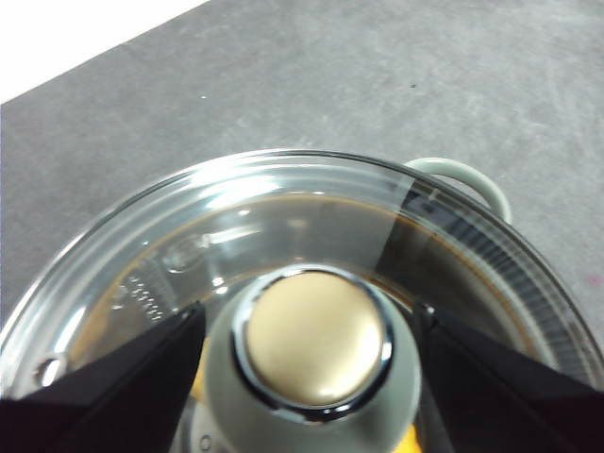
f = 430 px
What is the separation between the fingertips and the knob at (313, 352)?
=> 0.016 m.
